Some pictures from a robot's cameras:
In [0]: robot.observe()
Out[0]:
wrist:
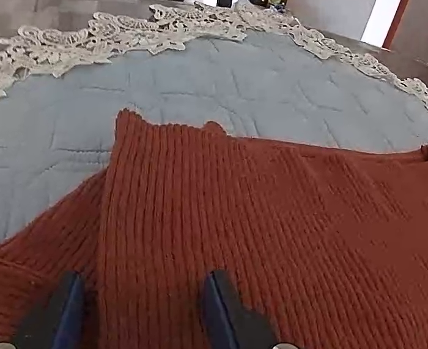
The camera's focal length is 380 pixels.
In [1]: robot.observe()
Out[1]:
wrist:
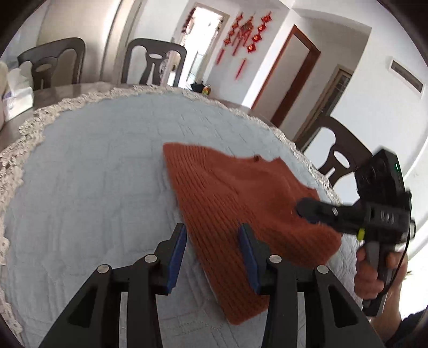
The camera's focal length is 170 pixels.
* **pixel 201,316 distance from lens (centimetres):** 10.0
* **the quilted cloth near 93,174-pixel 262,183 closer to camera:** quilted cloth near 93,174
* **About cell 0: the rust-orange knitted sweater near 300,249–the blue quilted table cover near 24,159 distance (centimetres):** 13.9
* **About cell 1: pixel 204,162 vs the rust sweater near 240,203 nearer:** rust sweater near 240,203
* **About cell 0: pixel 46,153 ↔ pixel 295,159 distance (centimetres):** 13.3
